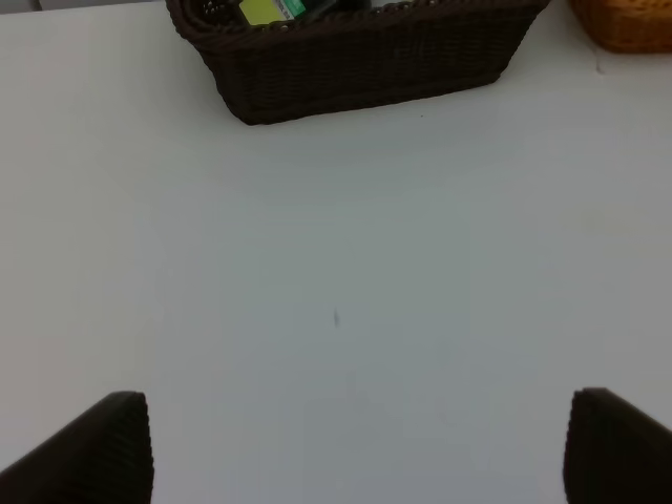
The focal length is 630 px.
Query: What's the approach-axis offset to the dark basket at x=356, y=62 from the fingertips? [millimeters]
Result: ~406 millimeters
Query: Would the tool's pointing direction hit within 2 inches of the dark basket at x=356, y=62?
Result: yes
